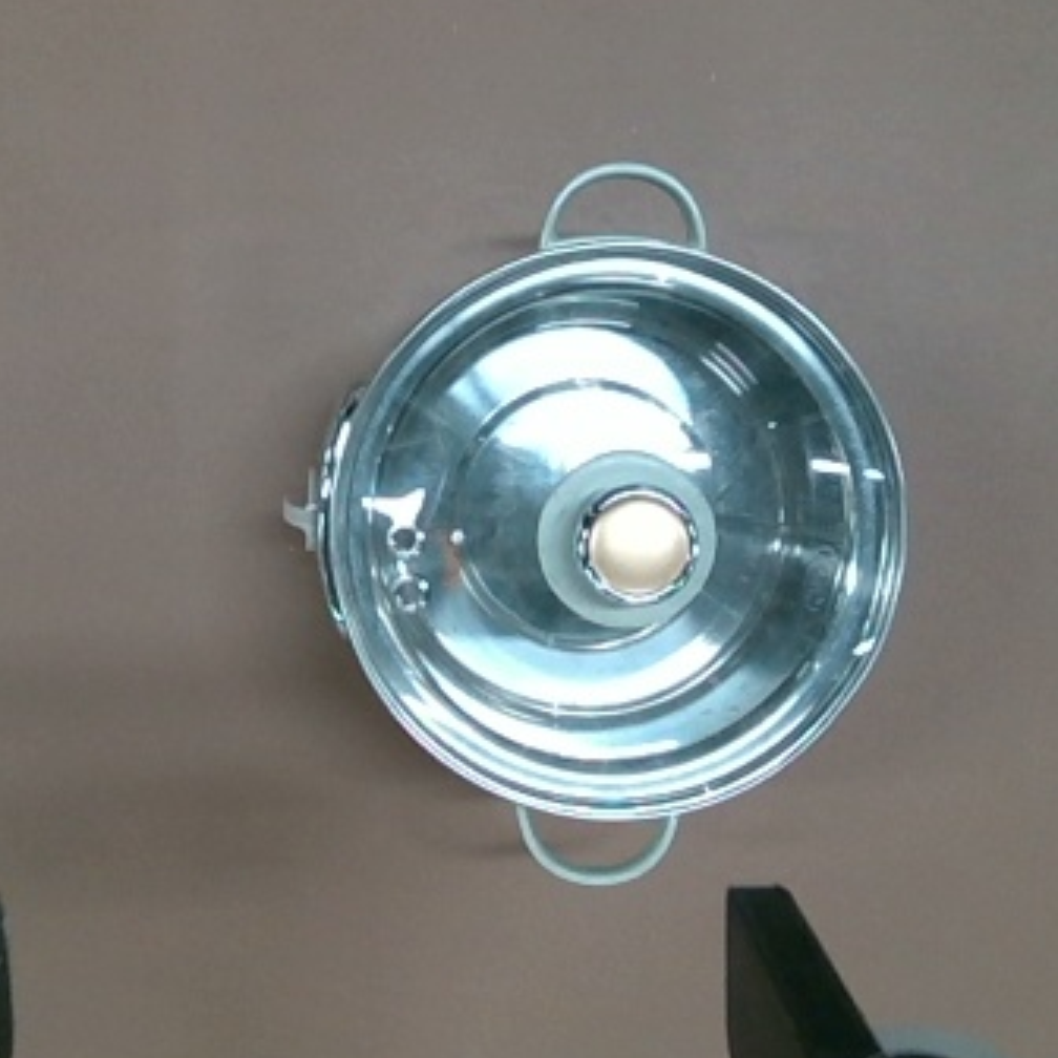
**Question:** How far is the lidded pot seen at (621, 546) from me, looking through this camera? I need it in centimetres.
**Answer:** 46 cm

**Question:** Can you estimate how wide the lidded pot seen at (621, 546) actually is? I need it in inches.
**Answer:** 9 in

